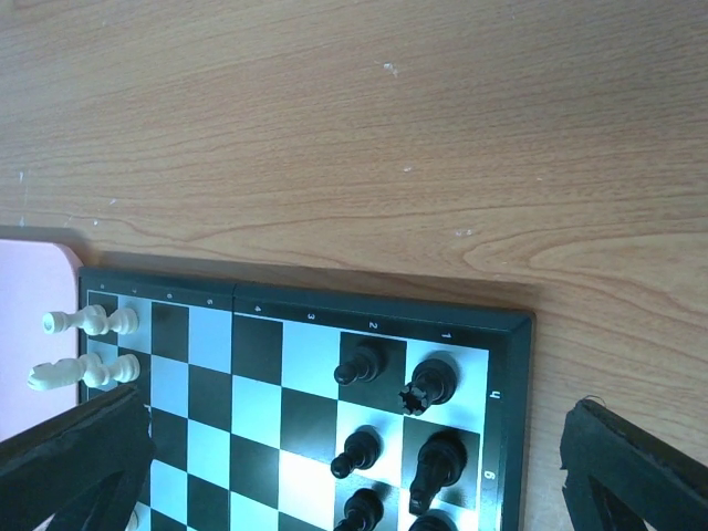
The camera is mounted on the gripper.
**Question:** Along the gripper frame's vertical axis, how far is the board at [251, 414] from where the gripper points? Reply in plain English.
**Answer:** The gripper's vertical error to the board at [251, 414], expressed in its own frame, is 0.092 m down.

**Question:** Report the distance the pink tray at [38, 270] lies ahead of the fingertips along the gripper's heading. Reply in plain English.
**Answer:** 0.223 m along the approach axis.

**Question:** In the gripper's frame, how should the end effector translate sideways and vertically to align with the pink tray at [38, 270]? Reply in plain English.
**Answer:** The alignment correction needed for the pink tray at [38, 270] in the end effector's frame is 0.252 m left and 0.077 m down.

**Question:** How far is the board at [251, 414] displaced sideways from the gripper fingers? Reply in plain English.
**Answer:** 0.055 m left or so.

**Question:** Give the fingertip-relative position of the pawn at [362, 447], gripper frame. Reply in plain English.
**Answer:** Estimate: 0.001 m right, 0.078 m down and 0.060 m forward.

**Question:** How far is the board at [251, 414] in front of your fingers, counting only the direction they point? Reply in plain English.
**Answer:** Looks like 0.093 m.

